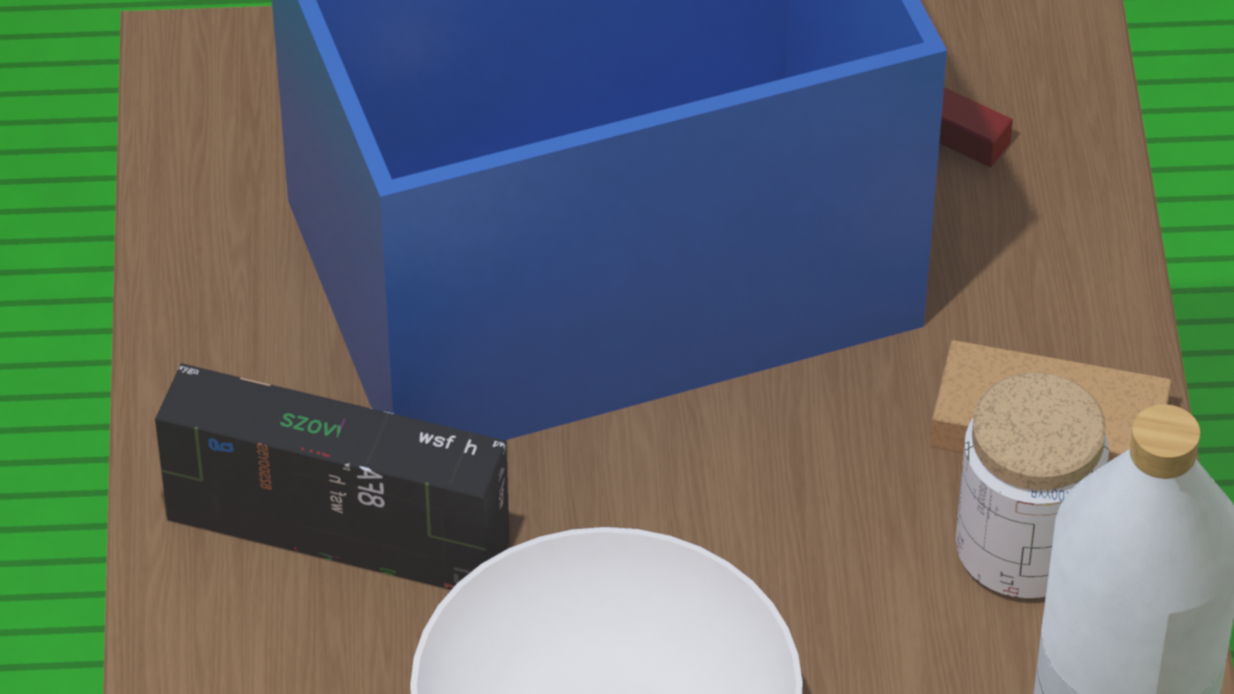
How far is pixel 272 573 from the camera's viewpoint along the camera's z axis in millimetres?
2388

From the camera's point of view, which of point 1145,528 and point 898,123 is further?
point 898,123

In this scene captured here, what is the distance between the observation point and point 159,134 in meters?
2.582

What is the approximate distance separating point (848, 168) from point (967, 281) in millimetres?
172

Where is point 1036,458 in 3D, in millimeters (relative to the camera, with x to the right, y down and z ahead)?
(210, 56, 2302)

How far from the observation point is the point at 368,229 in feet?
7.606

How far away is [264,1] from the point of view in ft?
11.707

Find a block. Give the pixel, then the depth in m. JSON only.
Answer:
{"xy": [973, 129], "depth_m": 2.556}

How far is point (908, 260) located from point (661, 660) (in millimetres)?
265

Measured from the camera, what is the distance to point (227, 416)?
234.3 cm

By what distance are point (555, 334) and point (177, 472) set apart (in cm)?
20.8

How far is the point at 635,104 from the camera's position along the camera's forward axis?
257.5 centimetres

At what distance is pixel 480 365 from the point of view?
2.389 meters

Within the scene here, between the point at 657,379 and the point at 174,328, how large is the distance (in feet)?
0.874

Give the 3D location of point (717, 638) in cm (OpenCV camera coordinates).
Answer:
(5.1, 14.8, 233.4)

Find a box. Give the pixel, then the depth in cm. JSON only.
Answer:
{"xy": [331, 477], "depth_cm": 233.6}

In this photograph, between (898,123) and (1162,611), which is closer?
(1162,611)

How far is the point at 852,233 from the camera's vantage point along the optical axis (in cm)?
241.2

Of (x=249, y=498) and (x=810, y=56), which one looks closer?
(x=249, y=498)
